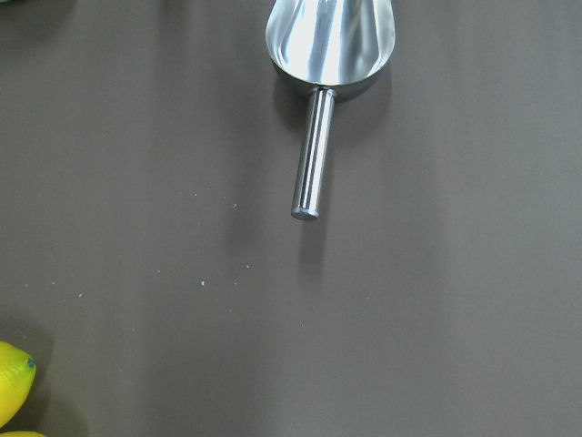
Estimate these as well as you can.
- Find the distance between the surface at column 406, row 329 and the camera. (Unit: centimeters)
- From the viewpoint of this photo, the surface at column 406, row 329 is 31.4 centimeters away.
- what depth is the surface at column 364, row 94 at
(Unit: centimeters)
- Seen from the camera, the surface at column 364, row 94 lies at a depth of 34.4 centimeters.
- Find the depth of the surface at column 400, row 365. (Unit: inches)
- From where the picture was taken, the surface at column 400, row 365 is about 12.2 inches away.
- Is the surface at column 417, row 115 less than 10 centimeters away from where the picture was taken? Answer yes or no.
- No
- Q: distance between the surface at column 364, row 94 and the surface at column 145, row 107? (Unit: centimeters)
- Between the surface at column 364, row 94 and the surface at column 145, row 107, the distance is 18.2 centimeters.
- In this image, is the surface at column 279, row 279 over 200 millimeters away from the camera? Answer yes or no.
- Yes
